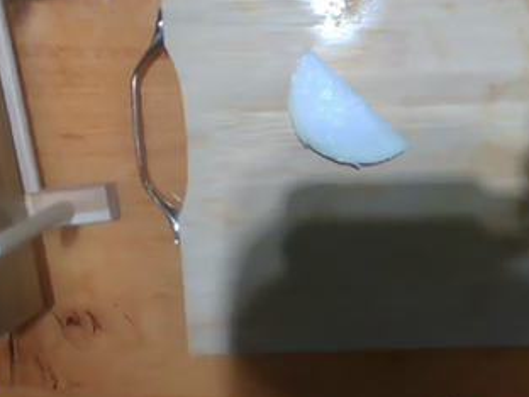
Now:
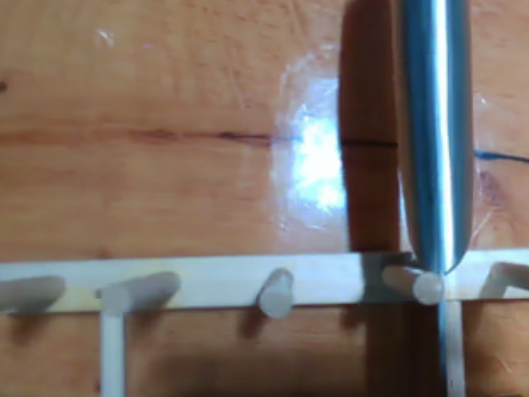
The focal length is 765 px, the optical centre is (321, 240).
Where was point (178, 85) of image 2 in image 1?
out of view
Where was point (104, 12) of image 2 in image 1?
out of view
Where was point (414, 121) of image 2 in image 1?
out of view
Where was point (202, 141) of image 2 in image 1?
out of view
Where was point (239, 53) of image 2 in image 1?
out of view
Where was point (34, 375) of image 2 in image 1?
out of view
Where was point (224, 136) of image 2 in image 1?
out of view
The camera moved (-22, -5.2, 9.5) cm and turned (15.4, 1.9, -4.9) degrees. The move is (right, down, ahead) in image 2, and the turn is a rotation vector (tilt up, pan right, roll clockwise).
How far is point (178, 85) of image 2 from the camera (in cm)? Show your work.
Match in image 1: out of view, so can't triangulate
Estimated depth ≈ 31.1 cm
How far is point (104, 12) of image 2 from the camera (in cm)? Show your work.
Match in image 1: out of view, so can't triangulate
Estimated depth ≈ 31.1 cm
